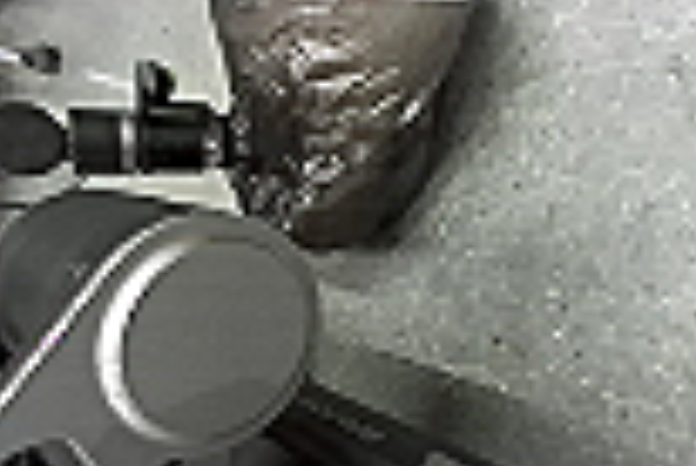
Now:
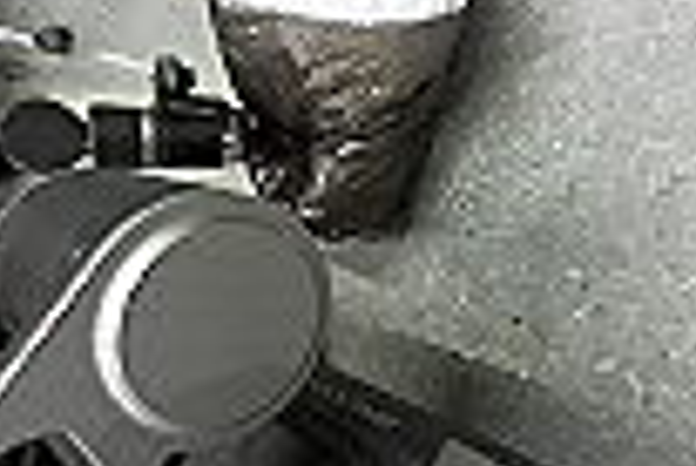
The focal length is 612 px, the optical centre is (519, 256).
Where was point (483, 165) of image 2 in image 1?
[468, 187]
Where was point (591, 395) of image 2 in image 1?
[569, 410]
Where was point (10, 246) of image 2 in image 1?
[10, 265]
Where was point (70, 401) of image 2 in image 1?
[74, 411]
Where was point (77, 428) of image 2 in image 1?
[77, 436]
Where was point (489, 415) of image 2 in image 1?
[471, 429]
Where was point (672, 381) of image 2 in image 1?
[646, 396]
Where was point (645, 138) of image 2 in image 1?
[621, 165]
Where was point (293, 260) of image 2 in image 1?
[287, 280]
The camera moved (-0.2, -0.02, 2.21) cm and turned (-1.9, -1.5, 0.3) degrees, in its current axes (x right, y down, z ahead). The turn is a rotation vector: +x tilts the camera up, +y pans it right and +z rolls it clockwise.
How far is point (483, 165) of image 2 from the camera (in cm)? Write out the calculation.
Match in image 1: (468, 187)
Lens distortion: small
Without the rotation = (468, 187) rotated by (1.9, 1.5, -0.3) degrees = (484, 167)
Shift in y = 167 − 165 = 2 px, too small to triangulate
Depth by eye ≈ 58.7 cm
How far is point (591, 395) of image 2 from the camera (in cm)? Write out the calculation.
Match in image 1: (569, 410)
Lens distortion: small
Without the rotation = (569, 410) rotated by (1.9, 1.5, -0.3) degrees = (585, 389)
Shift in x = 585 − 591 = -6 px, too small to triangulate
Depth by eye ≈ 51.6 cm
